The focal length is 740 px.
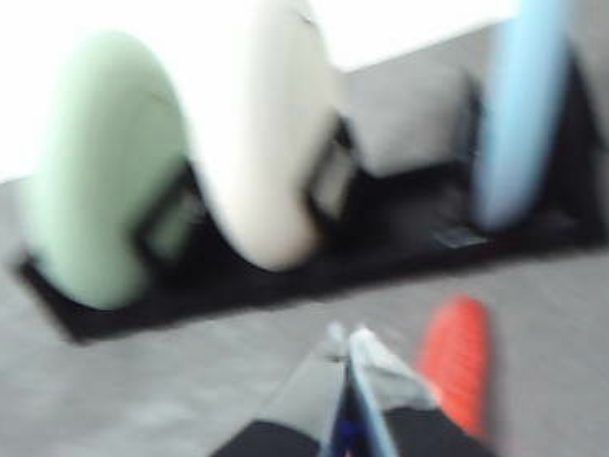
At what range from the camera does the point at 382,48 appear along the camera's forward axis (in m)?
0.849

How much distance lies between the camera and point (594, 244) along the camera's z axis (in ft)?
1.323

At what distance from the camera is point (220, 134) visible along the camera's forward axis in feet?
1.290

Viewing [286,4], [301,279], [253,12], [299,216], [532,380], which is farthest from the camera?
[301,279]

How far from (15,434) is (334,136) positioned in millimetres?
294

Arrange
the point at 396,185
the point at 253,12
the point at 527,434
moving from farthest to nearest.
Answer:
the point at 396,185 → the point at 253,12 → the point at 527,434

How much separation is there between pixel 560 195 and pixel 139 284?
0.293 m

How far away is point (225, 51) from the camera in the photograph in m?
0.383

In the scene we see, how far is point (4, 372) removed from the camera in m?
0.603

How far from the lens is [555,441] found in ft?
1.049

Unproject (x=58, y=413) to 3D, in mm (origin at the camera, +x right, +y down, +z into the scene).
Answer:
(-164, 124, 516)

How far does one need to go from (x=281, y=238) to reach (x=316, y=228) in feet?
0.113

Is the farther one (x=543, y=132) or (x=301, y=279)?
(x=301, y=279)

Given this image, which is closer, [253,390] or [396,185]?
[253,390]

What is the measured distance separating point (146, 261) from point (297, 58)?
0.610 ft

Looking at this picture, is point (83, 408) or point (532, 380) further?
point (83, 408)

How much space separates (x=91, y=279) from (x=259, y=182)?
152 mm

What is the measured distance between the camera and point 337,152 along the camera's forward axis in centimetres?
51.0

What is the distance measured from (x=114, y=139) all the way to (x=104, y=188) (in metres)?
0.032

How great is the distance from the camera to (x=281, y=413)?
0.099 metres

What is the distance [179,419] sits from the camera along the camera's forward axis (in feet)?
1.472

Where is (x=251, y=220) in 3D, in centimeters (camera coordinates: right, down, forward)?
(-3.0, -0.5, 42.5)

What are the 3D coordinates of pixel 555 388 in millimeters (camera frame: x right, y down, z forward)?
(117, 75, 343)
